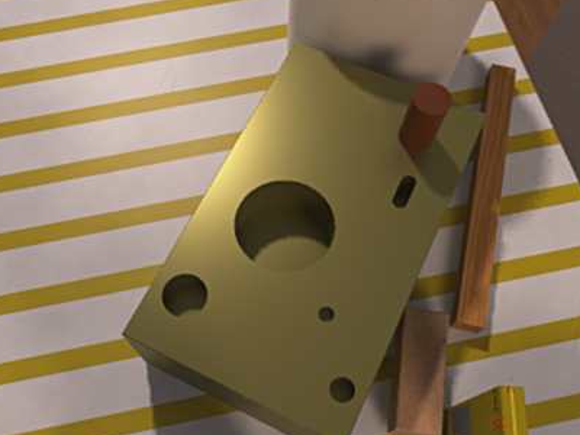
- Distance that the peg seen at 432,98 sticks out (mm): 31 millimeters
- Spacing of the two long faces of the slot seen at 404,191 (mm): 8 millimeters
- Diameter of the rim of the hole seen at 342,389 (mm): 11 millimeters
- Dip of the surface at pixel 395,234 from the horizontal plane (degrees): 0°
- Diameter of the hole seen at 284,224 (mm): 49 millimeters
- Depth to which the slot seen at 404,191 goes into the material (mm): 14 millimeters
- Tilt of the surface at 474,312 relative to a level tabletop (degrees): 0°
